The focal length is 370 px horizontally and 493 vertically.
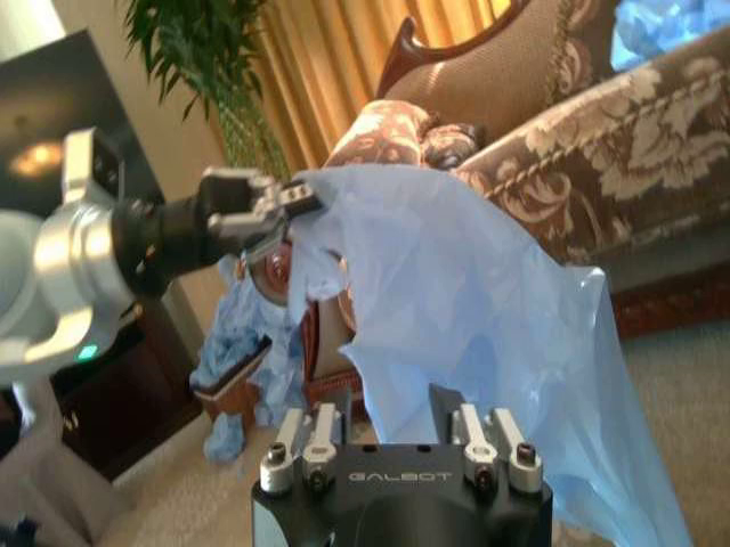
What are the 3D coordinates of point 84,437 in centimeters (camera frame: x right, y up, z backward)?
(-141.4, -58.5, -183.5)

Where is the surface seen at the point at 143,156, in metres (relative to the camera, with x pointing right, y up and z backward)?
(-1.370, 0.567, -2.243)

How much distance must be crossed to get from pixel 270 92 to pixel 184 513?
218.7cm

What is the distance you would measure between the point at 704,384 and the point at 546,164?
0.459 m

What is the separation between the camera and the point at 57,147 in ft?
6.451

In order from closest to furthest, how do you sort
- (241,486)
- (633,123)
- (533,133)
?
(633,123) < (533,133) < (241,486)

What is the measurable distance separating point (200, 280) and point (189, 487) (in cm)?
117.4

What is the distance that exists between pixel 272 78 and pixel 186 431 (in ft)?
6.184

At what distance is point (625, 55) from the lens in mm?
942

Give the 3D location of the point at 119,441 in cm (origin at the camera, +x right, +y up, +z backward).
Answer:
(-131.1, -63.5, -193.8)

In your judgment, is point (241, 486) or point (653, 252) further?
point (241, 486)

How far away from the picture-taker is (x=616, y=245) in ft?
2.328

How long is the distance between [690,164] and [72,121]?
8.617 ft

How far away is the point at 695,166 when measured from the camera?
634mm

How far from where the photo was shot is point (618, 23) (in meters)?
0.969

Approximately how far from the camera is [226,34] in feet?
6.420

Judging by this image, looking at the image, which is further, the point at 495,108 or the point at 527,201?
the point at 495,108

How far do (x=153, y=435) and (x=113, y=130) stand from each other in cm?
133.2

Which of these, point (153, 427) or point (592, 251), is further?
point (153, 427)

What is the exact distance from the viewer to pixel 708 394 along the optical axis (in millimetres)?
722

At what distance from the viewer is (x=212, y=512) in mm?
1237

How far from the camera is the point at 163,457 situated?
1.767m

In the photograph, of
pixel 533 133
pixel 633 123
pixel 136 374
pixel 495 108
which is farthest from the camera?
pixel 136 374
